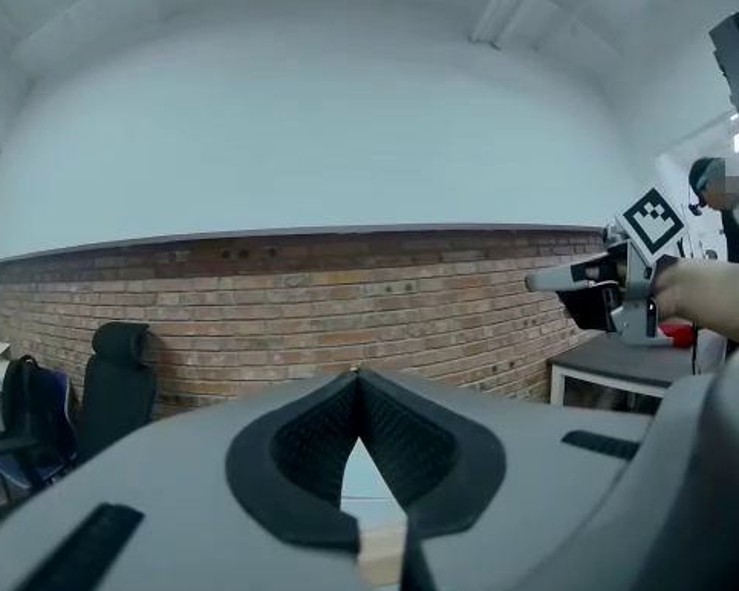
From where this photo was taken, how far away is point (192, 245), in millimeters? Around 780 mm.
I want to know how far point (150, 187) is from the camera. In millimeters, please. I'd estimate 608 mm.
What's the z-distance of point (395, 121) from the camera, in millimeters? That's 806 mm.
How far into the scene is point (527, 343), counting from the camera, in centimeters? The camera is 107.5 cm from point (527, 343).
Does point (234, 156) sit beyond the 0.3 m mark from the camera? Yes
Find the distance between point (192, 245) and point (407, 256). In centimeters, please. Around 90.5 cm.
